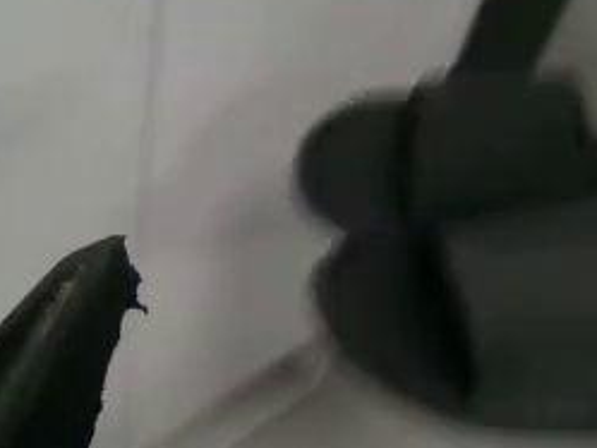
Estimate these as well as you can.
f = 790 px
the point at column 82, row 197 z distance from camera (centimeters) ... 32
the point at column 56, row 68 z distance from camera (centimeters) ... 28
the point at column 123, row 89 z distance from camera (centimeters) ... 31
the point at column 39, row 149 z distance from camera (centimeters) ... 29
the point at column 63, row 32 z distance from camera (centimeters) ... 28
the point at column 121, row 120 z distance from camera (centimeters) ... 32
